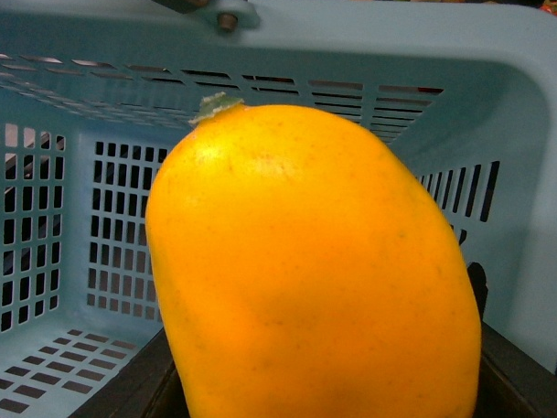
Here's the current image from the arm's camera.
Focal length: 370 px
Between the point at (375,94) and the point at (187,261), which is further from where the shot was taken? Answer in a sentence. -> Of the point at (187,261) and the point at (375,94), the camera is farther from the point at (375,94).
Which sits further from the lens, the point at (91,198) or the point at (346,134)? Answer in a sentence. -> Of the point at (346,134) and the point at (91,198), the more remote from the camera is the point at (91,198).
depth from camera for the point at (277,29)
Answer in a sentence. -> In camera coordinates, the point at (277,29) has a depth of 12.1 cm.
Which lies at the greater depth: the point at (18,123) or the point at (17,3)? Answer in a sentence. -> Of the two, the point at (18,123) and the point at (17,3), the farther is the point at (18,123).
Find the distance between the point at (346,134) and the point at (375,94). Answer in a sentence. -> The 3D distance between the point at (346,134) and the point at (375,94) comes to 9.6 cm.
